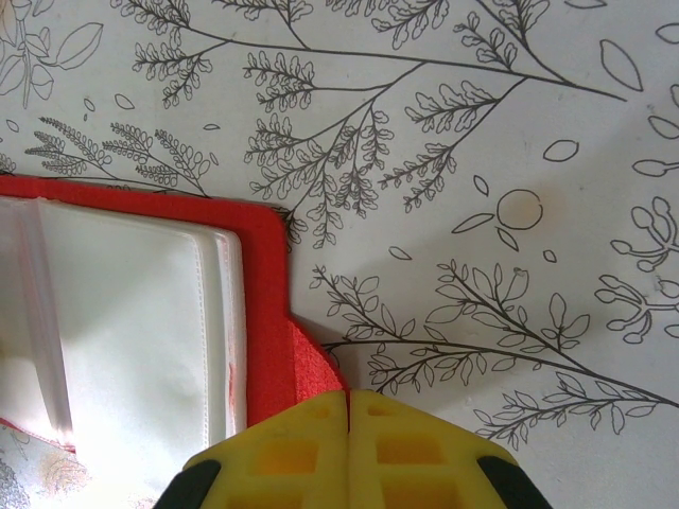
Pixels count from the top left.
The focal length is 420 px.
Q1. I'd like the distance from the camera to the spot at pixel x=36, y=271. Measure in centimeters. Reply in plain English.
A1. The range from the camera to the spot at pixel x=36, y=271 is 13.2 cm.

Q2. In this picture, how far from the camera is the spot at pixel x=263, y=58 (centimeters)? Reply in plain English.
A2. From the lens, the spot at pixel x=263, y=58 is about 9.8 cm away.

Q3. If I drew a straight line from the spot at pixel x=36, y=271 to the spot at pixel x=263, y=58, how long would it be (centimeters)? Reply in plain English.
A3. The distance from the spot at pixel x=36, y=271 to the spot at pixel x=263, y=58 is 10.1 cm.

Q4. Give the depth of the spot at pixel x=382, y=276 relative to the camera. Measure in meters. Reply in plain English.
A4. Measured from the camera, the spot at pixel x=382, y=276 is 0.101 m away.

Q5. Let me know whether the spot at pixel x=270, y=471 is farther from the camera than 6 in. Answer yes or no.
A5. No

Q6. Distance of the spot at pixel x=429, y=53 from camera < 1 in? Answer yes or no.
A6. No

